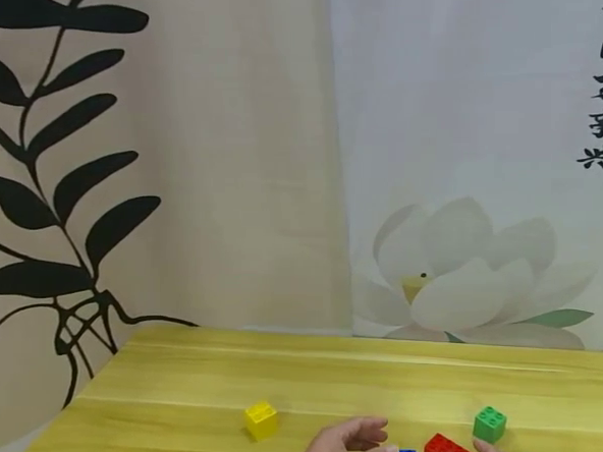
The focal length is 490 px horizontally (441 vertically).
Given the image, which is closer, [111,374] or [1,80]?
[1,80]

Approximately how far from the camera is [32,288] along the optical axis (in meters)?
0.70

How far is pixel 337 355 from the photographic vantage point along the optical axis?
825 mm

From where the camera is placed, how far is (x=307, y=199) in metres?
0.74

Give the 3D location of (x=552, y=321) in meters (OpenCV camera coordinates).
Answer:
(0.433, 0.186, 0.784)

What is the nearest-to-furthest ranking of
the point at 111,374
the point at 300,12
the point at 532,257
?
1. the point at 300,12
2. the point at 532,257
3. the point at 111,374

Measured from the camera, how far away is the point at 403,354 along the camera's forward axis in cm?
82.6

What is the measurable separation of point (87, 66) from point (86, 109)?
6.3cm

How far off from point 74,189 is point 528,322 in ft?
2.44

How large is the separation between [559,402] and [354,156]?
1.689ft

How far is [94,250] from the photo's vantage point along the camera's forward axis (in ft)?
2.65

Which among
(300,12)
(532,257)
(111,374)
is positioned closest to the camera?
(300,12)

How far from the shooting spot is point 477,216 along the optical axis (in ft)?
2.33

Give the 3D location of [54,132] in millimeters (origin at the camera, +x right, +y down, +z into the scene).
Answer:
(-314, -137, 711)

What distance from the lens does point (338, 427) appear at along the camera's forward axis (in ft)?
1.75

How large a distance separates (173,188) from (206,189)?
0.05m

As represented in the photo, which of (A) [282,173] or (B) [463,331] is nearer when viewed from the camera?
(A) [282,173]

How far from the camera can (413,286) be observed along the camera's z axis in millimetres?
794

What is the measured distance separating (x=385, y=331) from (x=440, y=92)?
466 millimetres

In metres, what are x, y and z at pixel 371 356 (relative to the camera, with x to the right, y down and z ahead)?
(0.121, 0.245, 0.821)

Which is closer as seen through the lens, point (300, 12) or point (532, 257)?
point (300, 12)

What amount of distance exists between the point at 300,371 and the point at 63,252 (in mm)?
386

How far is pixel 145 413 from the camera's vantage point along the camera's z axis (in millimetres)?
742
